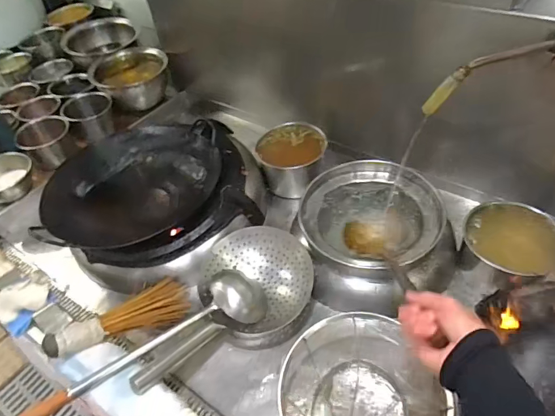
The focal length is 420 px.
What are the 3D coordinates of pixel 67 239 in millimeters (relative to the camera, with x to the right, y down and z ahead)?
(-500, 75, 1006)

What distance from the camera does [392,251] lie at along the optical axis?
89.1 cm

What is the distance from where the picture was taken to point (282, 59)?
1570 mm

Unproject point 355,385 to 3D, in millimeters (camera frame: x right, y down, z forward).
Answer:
(152, 343, 816)

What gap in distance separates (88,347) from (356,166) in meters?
0.71

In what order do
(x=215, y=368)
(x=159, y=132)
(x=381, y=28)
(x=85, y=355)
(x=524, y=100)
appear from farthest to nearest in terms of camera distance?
1. (x=381, y=28)
2. (x=159, y=132)
3. (x=524, y=100)
4. (x=215, y=368)
5. (x=85, y=355)

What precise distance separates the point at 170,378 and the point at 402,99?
103.9 cm

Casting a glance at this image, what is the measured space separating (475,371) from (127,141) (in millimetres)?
1040

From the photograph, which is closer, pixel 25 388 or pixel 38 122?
pixel 38 122

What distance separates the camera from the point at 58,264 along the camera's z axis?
110.4 cm

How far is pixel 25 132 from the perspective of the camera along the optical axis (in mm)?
1288

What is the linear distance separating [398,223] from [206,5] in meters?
1.07

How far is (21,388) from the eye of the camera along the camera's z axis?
1633 millimetres

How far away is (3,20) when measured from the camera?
1.72m

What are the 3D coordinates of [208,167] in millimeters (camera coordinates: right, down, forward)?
(-179, -106, 1106)

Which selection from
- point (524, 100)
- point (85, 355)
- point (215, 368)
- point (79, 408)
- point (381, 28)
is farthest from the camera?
point (79, 408)

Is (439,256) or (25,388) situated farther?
(25,388)

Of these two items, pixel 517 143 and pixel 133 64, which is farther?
pixel 133 64

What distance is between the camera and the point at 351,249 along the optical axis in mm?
891

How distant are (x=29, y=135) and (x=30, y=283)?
22.70 inches

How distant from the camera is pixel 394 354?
81.6cm

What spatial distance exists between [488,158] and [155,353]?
3.089ft

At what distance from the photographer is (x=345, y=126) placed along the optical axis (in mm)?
1481
